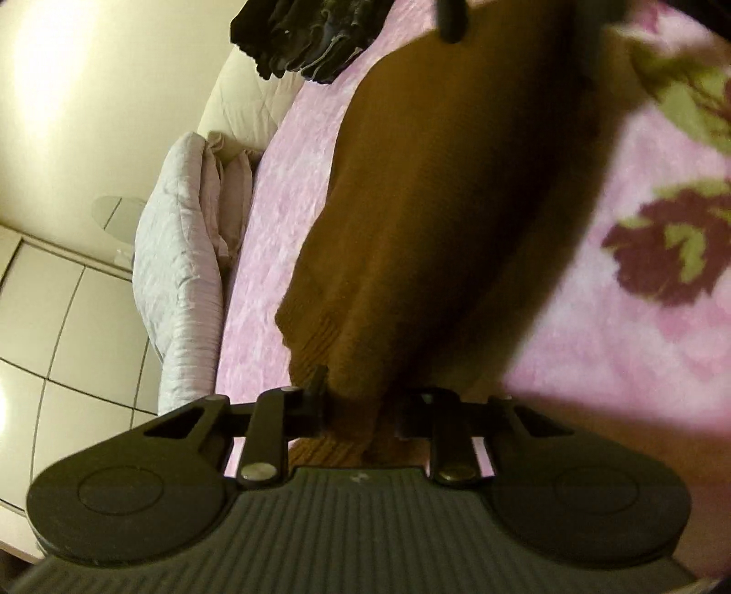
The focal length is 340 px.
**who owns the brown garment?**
can't tell from the photo

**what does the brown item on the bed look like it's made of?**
knitted fabric

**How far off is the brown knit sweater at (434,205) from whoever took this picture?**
10.9 centimeters

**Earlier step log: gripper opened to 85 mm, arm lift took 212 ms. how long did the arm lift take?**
212 ms

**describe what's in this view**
A black gripper is at a brown knit garment lying on a pink floral bedspread, with pale pillows, a dark bundled cloth and a tiled wall behind.

